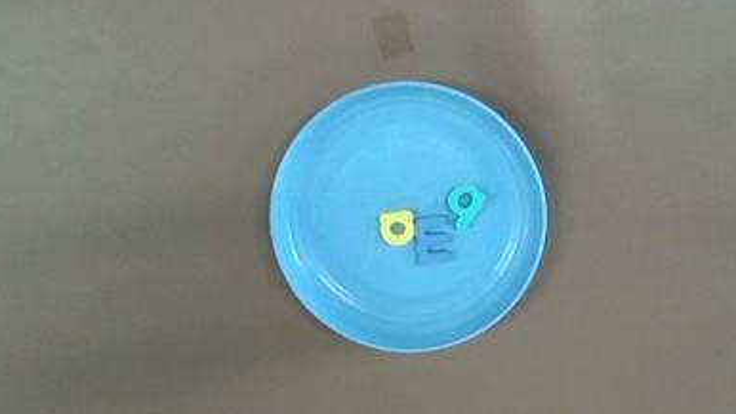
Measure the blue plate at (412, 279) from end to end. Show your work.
Physical size ≈ 19.7 cm
Endpoints: (271, 217), (546, 217)
Size in the image = 546 − 271 = 275 px
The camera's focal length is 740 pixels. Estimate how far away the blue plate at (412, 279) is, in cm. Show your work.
Depth = focal length × physical size ÷ size in the image = 740 × 19.7 ÷ 275 = 53.0 cm
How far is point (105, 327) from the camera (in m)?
0.564
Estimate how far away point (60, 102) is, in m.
0.535
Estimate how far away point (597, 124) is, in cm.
54.4
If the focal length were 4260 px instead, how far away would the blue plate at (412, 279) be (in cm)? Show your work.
Depth = focal length × physical size ÷ size in the image = 4260 × 19.7 ÷ 275 = 305.2 cm
